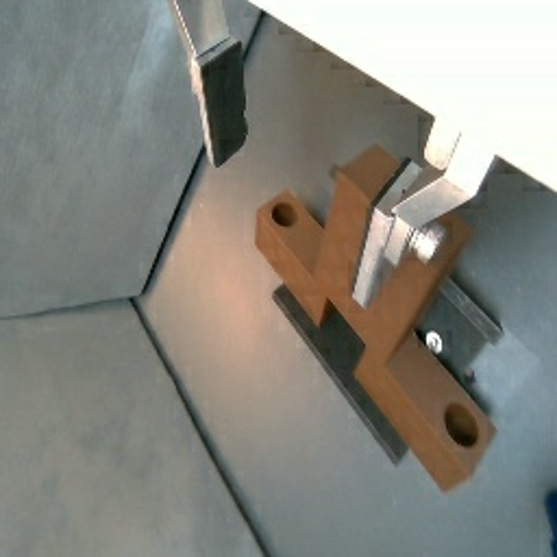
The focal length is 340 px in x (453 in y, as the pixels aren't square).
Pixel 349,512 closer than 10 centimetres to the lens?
Nope.

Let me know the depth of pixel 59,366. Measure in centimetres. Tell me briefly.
Depth: 36.4 centimetres.

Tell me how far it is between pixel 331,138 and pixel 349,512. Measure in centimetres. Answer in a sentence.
That's roughly 22.0 centimetres.

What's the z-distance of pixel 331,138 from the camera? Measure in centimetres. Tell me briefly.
Looks like 27.0 centimetres.

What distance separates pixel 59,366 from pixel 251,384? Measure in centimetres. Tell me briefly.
Close to 21.7 centimetres.

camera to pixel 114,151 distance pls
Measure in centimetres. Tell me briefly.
Roughly 33.1 centimetres from the viewpoint.

